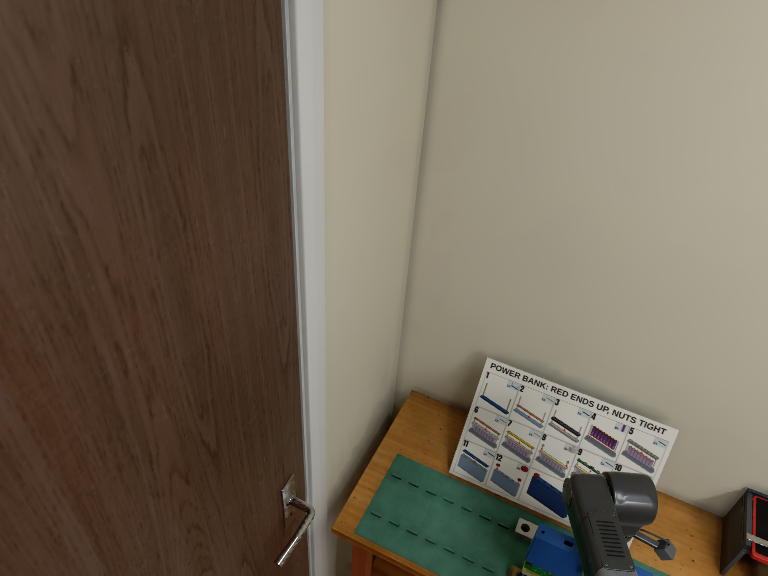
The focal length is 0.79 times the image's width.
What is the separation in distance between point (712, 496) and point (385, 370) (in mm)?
806

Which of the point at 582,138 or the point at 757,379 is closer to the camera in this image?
the point at 582,138

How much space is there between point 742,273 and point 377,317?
27.19 inches

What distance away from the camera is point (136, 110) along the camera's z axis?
1.667ft

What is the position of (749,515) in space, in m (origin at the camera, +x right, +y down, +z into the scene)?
(0.768, 0.478, 1.294)

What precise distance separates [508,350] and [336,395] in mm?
431

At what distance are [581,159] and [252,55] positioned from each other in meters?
0.661

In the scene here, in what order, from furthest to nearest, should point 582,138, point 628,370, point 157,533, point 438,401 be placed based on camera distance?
1. point 438,401
2. point 628,370
3. point 582,138
4. point 157,533

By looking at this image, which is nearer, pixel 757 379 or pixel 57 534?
pixel 57 534

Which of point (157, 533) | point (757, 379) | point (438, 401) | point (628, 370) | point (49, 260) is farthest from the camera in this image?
point (438, 401)

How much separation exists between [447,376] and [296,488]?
519mm

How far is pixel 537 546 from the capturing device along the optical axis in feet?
3.741

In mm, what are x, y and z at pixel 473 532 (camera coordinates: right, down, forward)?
(198, 540, 1361)

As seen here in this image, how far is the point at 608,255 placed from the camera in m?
1.167

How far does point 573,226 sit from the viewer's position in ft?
3.818

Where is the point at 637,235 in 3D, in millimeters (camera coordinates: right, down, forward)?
(460, -95, 1117)

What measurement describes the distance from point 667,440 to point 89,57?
1.262 metres

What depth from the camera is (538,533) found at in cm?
113.0

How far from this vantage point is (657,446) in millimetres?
1297

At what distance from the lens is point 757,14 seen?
849 mm

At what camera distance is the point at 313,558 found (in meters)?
1.481

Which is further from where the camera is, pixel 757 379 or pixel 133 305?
pixel 757 379

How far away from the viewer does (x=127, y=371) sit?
0.611 metres
